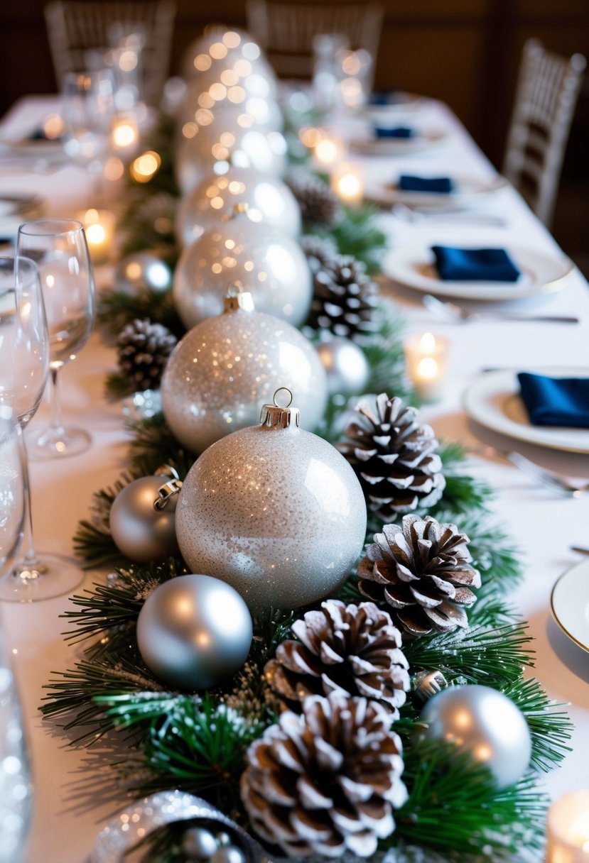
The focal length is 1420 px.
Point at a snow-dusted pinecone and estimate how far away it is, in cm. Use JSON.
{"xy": [342, 656], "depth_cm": 83.9}
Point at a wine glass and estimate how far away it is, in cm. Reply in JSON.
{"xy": [61, 314], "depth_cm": 112.4}
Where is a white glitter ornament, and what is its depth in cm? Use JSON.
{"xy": [273, 514], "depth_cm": 88.7}
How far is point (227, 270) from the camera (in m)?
1.208
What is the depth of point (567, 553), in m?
1.047
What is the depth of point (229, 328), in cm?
105.1
